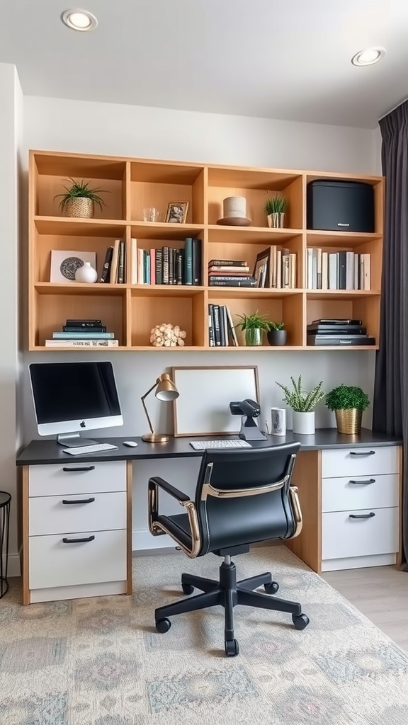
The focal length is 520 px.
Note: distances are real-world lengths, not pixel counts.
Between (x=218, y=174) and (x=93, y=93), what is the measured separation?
33.4 inches

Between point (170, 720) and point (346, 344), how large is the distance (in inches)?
85.3

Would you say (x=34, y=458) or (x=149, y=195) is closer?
(x=34, y=458)

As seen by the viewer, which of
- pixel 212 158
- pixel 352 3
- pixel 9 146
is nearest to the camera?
pixel 352 3

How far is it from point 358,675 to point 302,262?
2104 mm

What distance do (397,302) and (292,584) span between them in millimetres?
1692

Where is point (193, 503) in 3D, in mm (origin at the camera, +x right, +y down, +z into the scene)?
(-43, 557, 2031)

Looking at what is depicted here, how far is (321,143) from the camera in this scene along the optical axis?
11.1 ft

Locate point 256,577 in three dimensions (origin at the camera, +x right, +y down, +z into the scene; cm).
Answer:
(26, 105, 251)

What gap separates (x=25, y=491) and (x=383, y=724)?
5.67ft

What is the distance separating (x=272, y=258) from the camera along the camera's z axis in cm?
307

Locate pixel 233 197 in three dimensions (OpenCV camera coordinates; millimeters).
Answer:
(173, -968, 3031)

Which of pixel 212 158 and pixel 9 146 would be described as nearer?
pixel 9 146

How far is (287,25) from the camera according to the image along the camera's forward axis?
2.33m

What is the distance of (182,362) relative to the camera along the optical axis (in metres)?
3.21

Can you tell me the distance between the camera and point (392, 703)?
178 centimetres

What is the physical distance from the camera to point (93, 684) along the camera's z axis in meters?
1.88

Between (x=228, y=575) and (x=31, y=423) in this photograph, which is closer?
(x=228, y=575)

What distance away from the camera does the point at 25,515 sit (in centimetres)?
247

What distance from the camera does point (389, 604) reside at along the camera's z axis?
251cm

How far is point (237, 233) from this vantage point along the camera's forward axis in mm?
3027

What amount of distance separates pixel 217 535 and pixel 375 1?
230 cm

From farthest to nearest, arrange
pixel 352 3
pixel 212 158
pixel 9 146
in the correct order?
1. pixel 212 158
2. pixel 9 146
3. pixel 352 3
